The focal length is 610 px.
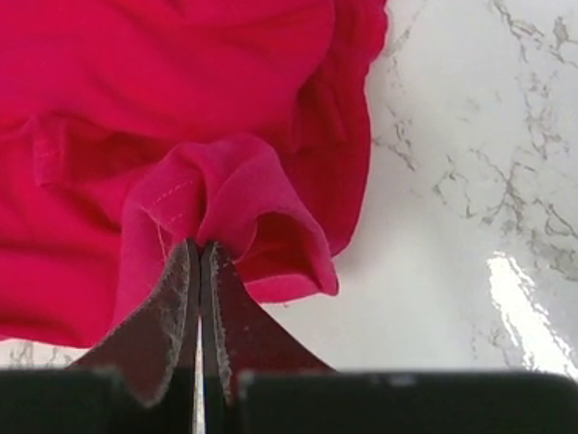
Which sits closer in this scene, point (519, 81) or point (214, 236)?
point (214, 236)

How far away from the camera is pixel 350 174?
271 mm

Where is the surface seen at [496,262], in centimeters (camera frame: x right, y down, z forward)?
(8.4, 1.8, 26.3)

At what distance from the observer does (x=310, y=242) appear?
206 mm

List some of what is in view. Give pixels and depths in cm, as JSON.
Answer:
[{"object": "red shirt", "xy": [27, 82], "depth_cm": 29.0}]

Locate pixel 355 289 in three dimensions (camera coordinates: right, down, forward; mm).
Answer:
(28, 31, 275)

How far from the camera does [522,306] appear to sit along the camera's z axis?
26.0 centimetres

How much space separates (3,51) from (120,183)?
0.105m

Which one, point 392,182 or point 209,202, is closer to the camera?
point 209,202

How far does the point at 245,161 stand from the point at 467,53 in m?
0.141

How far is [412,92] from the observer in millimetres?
276

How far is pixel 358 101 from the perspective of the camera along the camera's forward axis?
0.270 metres

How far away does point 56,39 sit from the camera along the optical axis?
0.287 meters

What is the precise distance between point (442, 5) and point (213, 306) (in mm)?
219

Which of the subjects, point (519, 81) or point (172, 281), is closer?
point (172, 281)

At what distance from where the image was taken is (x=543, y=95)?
26.4 cm

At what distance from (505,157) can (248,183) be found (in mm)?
140

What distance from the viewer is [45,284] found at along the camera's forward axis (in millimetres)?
296
